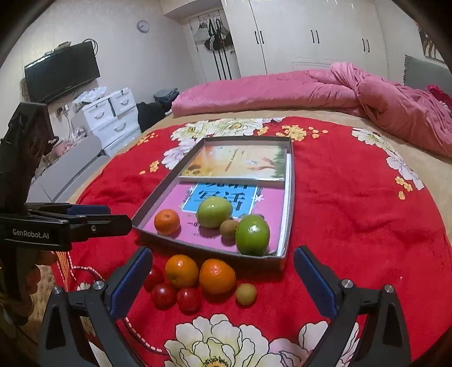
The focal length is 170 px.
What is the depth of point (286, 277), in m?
0.170
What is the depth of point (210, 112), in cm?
74.4
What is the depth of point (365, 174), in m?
0.243
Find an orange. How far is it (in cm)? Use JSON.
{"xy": [217, 277], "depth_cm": 16.6}
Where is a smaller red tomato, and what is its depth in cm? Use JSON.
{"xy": [189, 297], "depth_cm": 16.7}
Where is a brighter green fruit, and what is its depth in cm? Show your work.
Location: (214, 211)
Endpoints: (199, 224), (227, 200)
Size in pixels = sqrt((227 - 199)^2 + (224 - 200)^2) = 37 px
Actual size ≈ 5.0 cm
Distance from the camera = focal length * actual size / size in pixels = 170 * 5.0 / 37 = 23.0 cm
